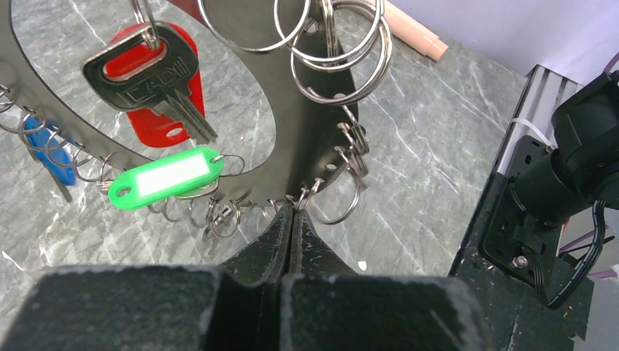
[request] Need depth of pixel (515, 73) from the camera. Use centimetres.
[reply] 49.7 centimetres.
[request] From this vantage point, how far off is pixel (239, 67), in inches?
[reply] 15.8 inches from the camera.
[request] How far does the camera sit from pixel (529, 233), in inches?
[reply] About 12.6 inches.
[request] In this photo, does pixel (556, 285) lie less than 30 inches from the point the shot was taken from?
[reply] yes
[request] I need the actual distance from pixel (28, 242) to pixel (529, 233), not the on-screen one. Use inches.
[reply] 18.1 inches or so.
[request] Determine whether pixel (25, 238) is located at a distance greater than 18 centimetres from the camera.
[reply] yes
